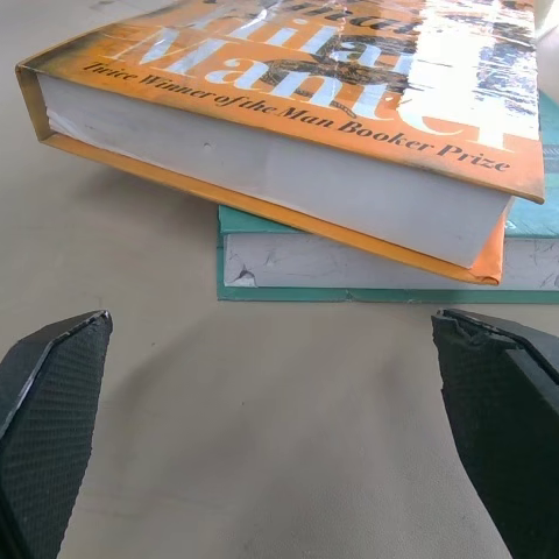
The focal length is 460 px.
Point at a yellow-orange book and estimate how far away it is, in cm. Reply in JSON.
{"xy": [370, 125], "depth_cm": 12.9}
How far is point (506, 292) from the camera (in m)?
0.161
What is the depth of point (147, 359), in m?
0.139
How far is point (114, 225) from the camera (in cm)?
18.4
